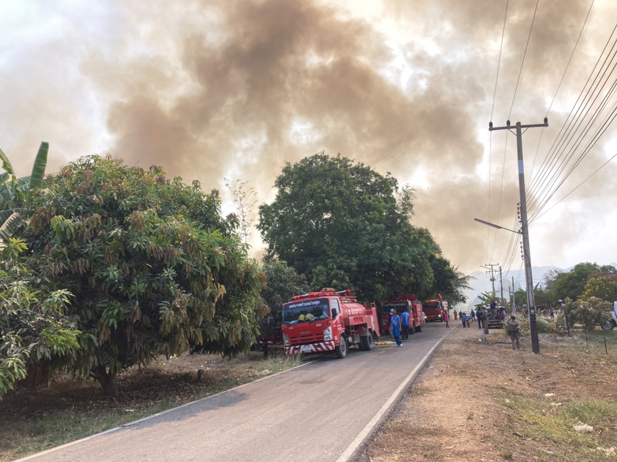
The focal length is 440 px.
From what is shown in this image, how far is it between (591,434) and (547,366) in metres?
7.99

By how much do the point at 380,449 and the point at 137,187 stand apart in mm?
8595

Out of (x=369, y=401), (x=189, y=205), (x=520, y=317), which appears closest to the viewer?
(x=369, y=401)

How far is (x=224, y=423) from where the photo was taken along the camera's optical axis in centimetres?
802

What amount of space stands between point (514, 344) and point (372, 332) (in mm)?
6630

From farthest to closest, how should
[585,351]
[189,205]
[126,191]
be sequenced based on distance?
1. [585,351]
2. [189,205]
3. [126,191]

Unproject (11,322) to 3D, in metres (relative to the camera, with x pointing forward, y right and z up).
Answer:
(8.05, -5.41, -1.68)

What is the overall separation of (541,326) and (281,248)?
16564 millimetres

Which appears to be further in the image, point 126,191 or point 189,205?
point 189,205

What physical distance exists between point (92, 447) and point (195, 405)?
3169 millimetres

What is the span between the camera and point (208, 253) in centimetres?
1064

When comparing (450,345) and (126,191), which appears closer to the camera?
(126,191)

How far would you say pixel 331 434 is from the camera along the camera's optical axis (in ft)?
22.7

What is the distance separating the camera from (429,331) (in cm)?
3706

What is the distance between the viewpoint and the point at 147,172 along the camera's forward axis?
12.8 meters

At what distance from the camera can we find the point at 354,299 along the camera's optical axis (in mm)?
22125

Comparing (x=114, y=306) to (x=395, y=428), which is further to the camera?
(x=114, y=306)

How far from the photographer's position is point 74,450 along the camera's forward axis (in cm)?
683

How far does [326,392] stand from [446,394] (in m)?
2.78

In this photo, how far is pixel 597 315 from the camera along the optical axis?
2706 centimetres

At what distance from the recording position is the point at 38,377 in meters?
10.6

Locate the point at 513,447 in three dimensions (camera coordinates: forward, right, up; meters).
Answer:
(6.01, 2.78, -2.95)

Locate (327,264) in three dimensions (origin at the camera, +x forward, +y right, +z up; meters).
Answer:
(26.78, 1.17, -2.03)
